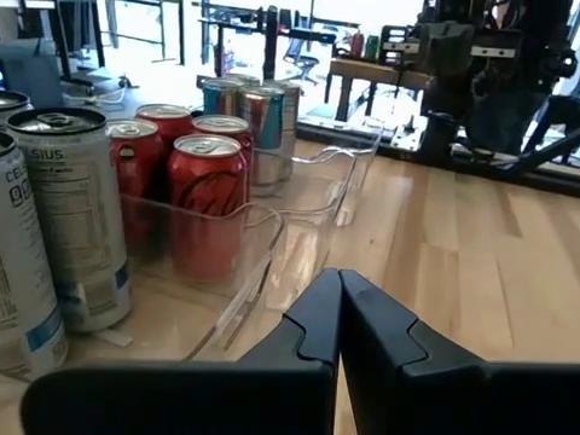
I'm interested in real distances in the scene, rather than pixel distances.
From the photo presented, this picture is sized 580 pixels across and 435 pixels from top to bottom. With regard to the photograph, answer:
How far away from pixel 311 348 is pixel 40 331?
0.820ft

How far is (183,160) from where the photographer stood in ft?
1.034

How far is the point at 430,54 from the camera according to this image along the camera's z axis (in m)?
0.495

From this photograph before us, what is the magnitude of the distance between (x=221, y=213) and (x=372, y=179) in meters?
0.293

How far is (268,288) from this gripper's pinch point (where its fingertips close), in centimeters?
24.1

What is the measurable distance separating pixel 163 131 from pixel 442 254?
30.5 cm

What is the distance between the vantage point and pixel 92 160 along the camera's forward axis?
0.242m

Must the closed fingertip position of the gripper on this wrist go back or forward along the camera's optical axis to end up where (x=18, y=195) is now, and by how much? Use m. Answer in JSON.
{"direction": "forward", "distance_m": 0.099}

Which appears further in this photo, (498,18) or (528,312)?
(498,18)

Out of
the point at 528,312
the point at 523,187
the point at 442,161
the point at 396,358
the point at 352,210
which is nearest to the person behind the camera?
the point at 396,358

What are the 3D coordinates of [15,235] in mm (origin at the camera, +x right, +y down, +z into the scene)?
(-149, 10, 216)

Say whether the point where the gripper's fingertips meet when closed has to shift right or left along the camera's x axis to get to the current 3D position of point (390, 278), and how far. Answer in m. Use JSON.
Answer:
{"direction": "right", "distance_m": 0.083}

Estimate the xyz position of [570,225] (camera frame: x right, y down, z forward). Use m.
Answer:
(0.368, 0.010, 0.496)

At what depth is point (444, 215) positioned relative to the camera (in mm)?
488

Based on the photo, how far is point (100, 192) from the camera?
255 millimetres

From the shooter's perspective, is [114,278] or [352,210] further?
[352,210]

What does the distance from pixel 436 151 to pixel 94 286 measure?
56.9 cm

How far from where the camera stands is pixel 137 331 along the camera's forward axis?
0.289m

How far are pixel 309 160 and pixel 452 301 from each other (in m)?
0.324

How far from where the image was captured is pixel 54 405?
3.6 cm

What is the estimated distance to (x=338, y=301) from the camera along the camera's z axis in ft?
0.272

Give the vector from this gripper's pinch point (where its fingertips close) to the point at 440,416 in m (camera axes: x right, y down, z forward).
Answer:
(0.003, 0.002, -0.066)

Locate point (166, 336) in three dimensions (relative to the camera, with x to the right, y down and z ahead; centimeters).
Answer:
(-9.0, 8.7, 28.8)

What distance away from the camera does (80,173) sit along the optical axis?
239mm

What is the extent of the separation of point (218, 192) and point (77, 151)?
113 millimetres

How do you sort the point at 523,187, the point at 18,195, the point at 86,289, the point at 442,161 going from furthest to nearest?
the point at 442,161 > the point at 523,187 > the point at 86,289 > the point at 18,195

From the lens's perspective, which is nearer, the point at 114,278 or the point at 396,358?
the point at 396,358
